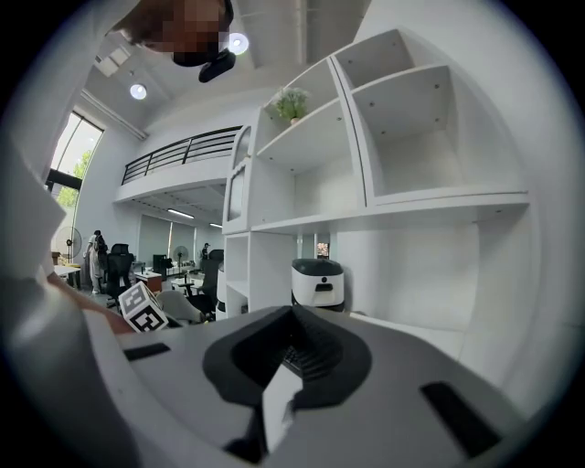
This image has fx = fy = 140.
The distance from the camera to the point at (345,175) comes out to 497mm.
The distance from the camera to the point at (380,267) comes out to 817mm.
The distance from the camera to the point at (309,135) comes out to 409mm.
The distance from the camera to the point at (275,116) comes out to 577mm.
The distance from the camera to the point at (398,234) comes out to 660mm.
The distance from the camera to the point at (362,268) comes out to 1068mm.
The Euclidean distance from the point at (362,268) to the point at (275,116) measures 1213mm.
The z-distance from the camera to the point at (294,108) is 445mm.
